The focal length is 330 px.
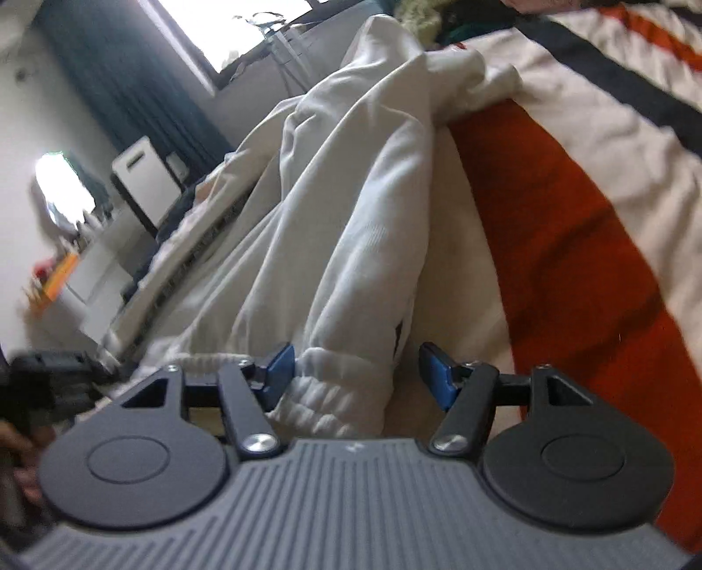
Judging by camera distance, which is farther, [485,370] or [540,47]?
[540,47]

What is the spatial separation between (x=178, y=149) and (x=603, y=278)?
2217 millimetres

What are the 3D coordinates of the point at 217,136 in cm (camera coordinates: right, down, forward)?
(-88.0, -85.9, 180.5)

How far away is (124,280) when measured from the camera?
1175 millimetres

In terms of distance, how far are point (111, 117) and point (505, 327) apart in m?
2.510

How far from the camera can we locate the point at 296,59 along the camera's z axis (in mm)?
1409

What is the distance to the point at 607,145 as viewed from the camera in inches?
7.95

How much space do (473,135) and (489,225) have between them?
0.457 ft

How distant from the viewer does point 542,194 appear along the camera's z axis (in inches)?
7.99

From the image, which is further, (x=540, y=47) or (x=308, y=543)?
(x=540, y=47)

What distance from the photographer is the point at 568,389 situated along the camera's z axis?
0.238 ft

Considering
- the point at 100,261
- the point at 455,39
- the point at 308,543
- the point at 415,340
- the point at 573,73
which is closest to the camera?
the point at 308,543

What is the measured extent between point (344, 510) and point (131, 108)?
2402 millimetres

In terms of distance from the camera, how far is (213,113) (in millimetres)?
1725

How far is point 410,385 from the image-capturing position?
0.558 ft

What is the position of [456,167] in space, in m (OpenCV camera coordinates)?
(0.090, -0.095, 0.276)

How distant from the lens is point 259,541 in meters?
0.033

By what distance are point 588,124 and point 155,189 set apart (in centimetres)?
162.4

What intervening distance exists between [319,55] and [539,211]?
171.8 centimetres

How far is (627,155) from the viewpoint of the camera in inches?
7.22

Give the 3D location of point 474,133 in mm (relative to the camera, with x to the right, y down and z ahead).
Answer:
(121, -144, 301)

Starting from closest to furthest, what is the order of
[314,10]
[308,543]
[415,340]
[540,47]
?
[308,543]
[415,340]
[540,47]
[314,10]

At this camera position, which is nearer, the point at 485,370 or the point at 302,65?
the point at 485,370
